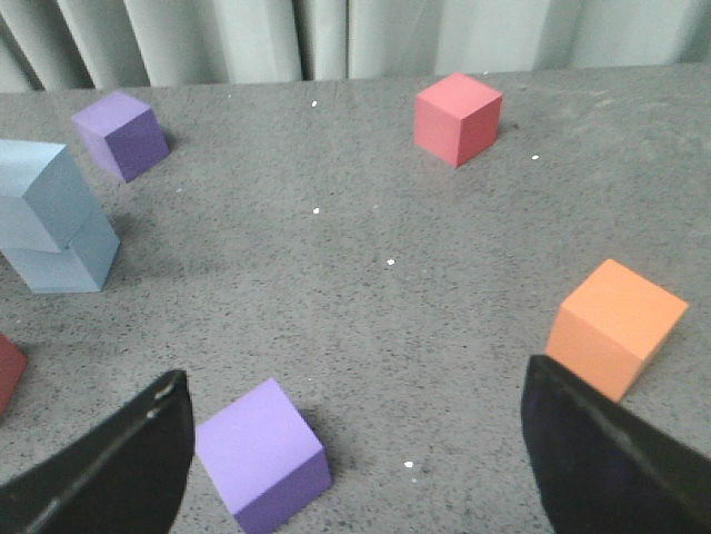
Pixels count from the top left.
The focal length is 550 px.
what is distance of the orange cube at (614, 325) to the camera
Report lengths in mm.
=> 359 mm
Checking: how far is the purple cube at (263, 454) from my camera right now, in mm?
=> 318 mm
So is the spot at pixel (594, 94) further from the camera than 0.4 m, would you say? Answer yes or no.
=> yes
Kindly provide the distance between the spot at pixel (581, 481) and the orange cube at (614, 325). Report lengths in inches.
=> 11.8 in
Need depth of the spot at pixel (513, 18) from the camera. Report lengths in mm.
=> 646 mm
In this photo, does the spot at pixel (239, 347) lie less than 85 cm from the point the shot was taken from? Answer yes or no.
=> yes
